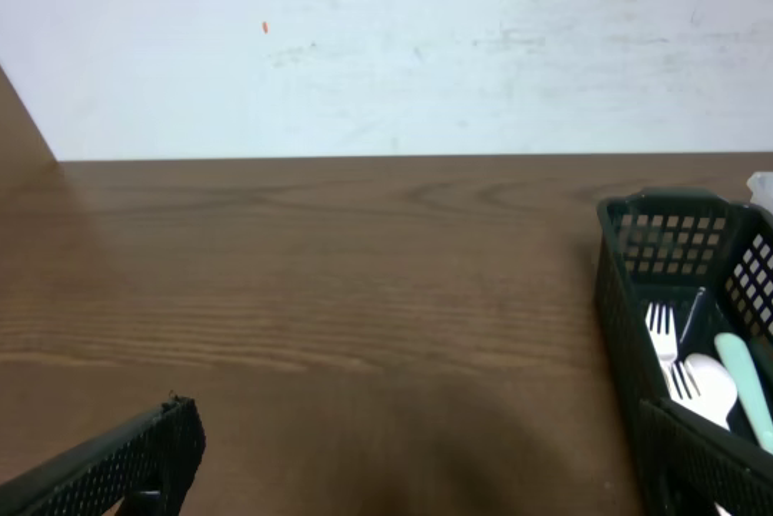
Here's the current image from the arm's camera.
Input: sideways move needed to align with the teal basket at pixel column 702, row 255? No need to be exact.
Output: 25 centimetres to the right
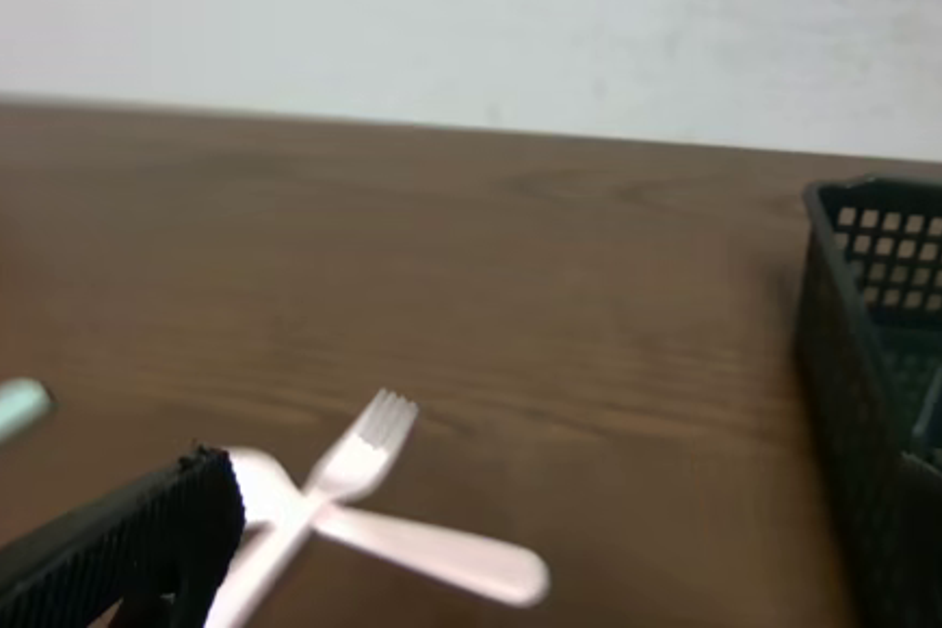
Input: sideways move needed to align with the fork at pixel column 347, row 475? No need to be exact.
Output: 9 centimetres to the left
